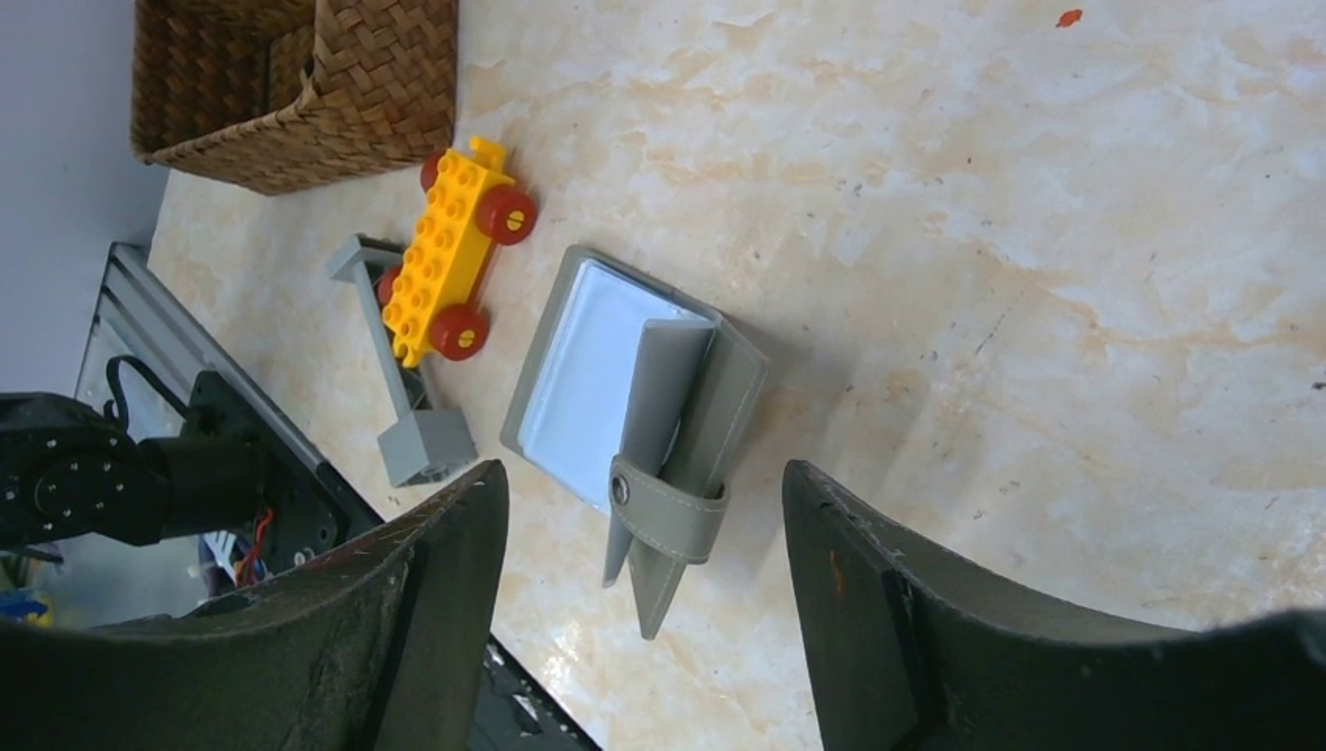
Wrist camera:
**Question:** Next: the brown woven tray or the red wheel at <504, 212>, which is closer to the camera? Answer in a sentence.
**Answer:** Of the brown woven tray and the red wheel at <504, 212>, the shallower in depth is the red wheel.

**Question:** Quick check: the red wheel at <504, 212> wider than 43 millimetres?
**Answer:** no

